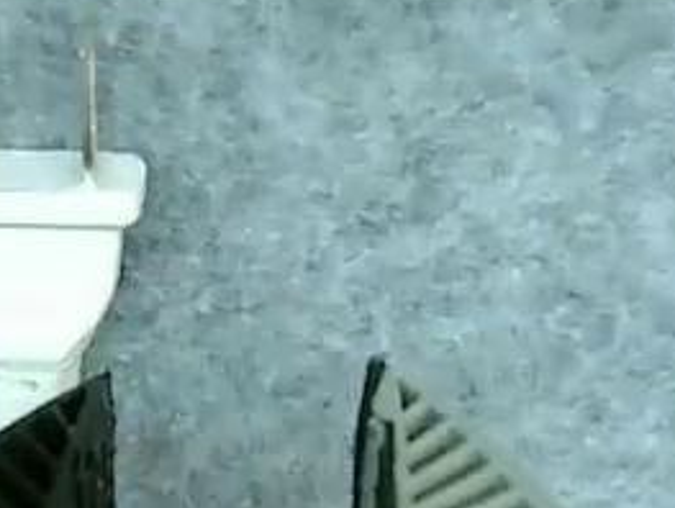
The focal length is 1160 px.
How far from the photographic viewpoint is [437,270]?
13.7cm

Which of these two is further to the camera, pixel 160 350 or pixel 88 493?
pixel 160 350

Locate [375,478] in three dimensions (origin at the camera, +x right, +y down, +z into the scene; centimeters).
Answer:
(0.4, 2.2, 11.4)

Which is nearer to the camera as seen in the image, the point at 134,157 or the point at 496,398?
the point at 134,157

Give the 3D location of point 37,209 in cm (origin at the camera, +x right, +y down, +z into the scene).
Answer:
(-3.2, -0.5, 11.9)

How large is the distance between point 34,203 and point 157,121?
0.052 ft

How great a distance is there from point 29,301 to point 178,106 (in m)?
0.027

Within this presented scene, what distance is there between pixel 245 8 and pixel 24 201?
0.030 m

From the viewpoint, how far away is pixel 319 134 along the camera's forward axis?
0.126 metres

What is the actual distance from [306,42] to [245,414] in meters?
0.048

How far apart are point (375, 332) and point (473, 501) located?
3.7 centimetres

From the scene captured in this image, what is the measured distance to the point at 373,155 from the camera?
0.128m

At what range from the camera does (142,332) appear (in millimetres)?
135

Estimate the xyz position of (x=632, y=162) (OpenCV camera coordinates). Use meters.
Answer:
(0.032, -0.010, 0.134)

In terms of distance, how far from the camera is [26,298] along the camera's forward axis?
12.4 cm

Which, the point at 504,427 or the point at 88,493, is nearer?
the point at 88,493

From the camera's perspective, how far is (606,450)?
0.500 ft

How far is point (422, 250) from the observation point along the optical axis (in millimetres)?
135

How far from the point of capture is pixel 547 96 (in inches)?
5.04

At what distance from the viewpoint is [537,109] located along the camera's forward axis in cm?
12.9

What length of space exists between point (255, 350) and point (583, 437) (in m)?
0.044
